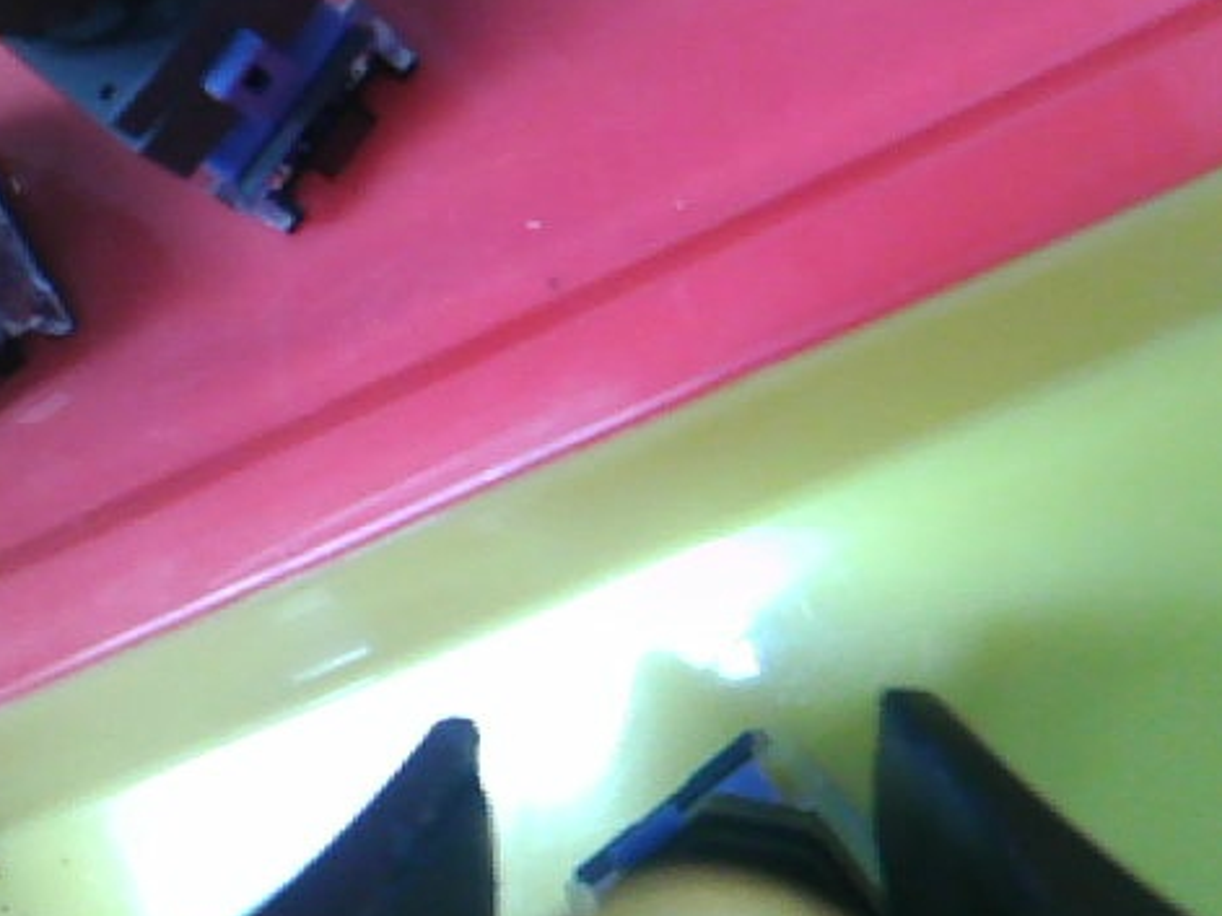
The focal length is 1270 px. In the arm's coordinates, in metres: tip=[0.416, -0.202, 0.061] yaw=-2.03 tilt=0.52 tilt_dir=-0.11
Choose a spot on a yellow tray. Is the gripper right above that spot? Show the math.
Yellow tray: at (1153, 496)
Where the gripper would land: (701, 806)
Offset right in the picture ≈ 0.048 m
Offset up in the picture ≈ 0.030 m
Picture right, in the arm's axes = (cos(yaw), sin(yaw)) = (cos(-2.03), sin(-2.03)) = (-0.443, -0.896)
Picture up, in the arm's axes = (-sin(yaw), cos(yaw)) = (0.896, -0.443)
Move = offset right · picture right + offset up · picture up = 0.048 · (-0.443, -0.896) + 0.030 · (0.896, -0.443) = (0.006, -0.056) m
Goal = tip + move = (0.416, -0.202) + (0.006, -0.056) = (0.422, -0.258) m
Length of the move = √(0.006² + (-0.056)²) = 0.056 m
Lined up (within 0.02 m)? 0.056 ≥ 0.02, so no
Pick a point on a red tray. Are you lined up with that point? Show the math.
Red tray: at (725, 110)
Where the gripper would land: (701, 806)
Offset right in the picture ≈ -0.003 m
Offset up in the picture ≈ 0.082 m
Picture right, in the arm's axes = (cos(yaw), sin(yaw)) = (cos(-2.03), sin(-2.03)) = (-0.443, -0.896)
Picture up, in the arm's axes = (-sin(yaw), cos(yaw)) = (0.896, -0.443)
Move = offset right · picture right + offset up · picture up = -0.003 · (-0.443, -0.896) + 0.082 · (0.896, -0.443) = (0.075, -0.034) m
Goal = tip + move = (0.416, -0.202) + (0.075, -0.034) = (0.491, -0.236) m
Length of the move = √(0.075² + (-0.034)²) = 0.082 m
Lined up (within 0.02 m)? 0.082 ≥ 0.02, so no
